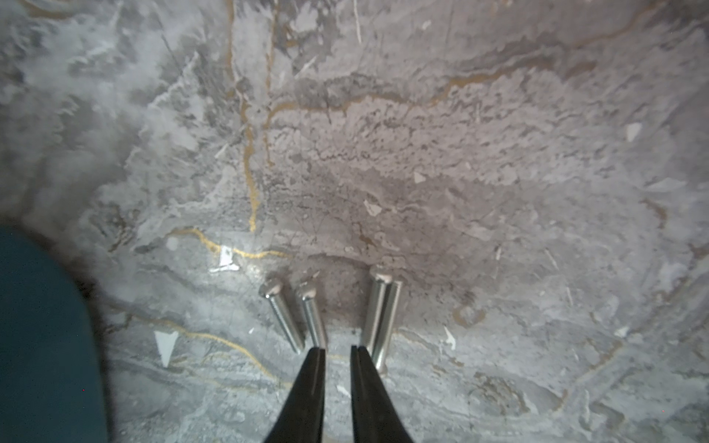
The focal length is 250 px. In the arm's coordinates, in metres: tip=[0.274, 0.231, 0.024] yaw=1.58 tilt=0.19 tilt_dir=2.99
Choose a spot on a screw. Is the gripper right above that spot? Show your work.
Screw: pixel (269, 291)
Where the gripper would land: (342, 335)
Error right in the picture ~ -0.030 m
Error up in the picture ~ 0.021 m
Picture right, in the arm's axes = (cos(yaw), sin(yaw)) = (cos(1.58), sin(1.58)) = (-0.009, 1.000)
Picture up, in the arm's axes = (-sin(yaw), cos(yaw)) = (-1.000, -0.009)
Move = error right * picture right + error up * picture up = -0.030 * (-0.009, 1.000) + 0.021 * (-1.000, -0.009) = (-0.021, -0.030) m
New position = tip + move = (0.274, 0.231) + (-0.021, -0.030) = (0.253, 0.201) m
Length of the move = sqrt((-0.021)**2 + (-0.030)**2) = 0.037 m
Lined up (within 0.02 m)? 0.037 >= 0.02, so no
